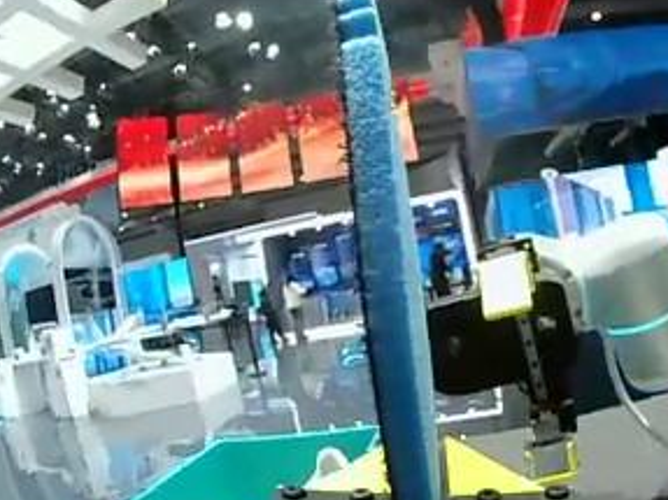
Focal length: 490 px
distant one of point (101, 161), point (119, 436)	Point (101, 161)
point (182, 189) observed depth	733cm
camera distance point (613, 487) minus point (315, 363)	-546cm
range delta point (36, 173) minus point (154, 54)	112cm
